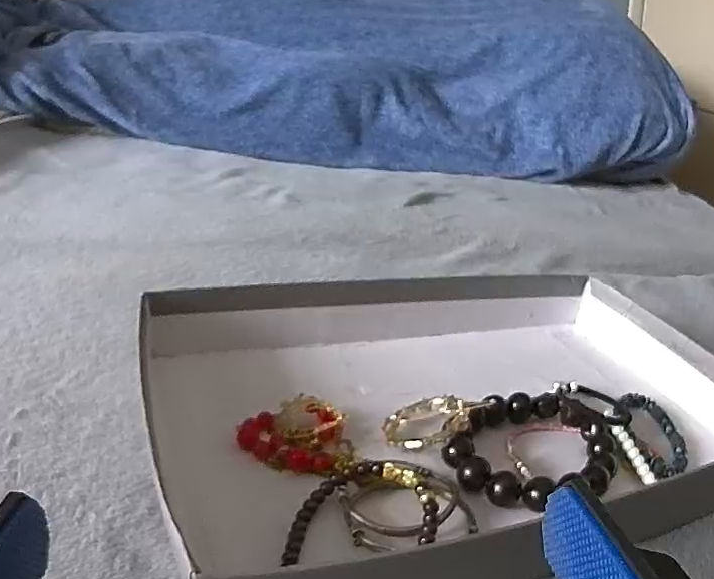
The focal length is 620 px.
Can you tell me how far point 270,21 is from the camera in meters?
1.123

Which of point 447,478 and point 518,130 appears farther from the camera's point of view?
point 518,130

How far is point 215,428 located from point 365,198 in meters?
0.465

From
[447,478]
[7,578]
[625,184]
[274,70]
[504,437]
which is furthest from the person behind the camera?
[625,184]

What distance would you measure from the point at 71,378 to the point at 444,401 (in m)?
0.183

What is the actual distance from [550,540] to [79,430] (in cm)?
21.0

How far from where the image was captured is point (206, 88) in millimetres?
960

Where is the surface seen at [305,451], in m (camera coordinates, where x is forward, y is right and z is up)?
(0.247, -0.021, -0.066)

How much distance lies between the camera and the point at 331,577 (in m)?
0.154

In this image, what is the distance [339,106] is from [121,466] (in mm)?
848

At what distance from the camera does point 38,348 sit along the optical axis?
30.4 centimetres

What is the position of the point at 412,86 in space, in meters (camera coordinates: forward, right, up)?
(1.038, 0.101, 0.354)

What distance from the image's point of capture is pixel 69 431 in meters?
0.245

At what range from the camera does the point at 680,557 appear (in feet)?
0.694

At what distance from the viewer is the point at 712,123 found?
1612 mm

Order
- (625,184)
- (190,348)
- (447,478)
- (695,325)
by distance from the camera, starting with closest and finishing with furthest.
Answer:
(447,478) < (190,348) < (695,325) < (625,184)

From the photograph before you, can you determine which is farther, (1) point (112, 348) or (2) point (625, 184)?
(2) point (625, 184)

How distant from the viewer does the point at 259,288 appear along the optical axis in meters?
0.322

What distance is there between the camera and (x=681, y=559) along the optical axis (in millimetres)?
211

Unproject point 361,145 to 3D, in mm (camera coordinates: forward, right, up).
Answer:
(997, 10, 236)

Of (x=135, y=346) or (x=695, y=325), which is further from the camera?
(x=695, y=325)

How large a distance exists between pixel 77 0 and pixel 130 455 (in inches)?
49.33

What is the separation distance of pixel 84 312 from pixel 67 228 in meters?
0.174
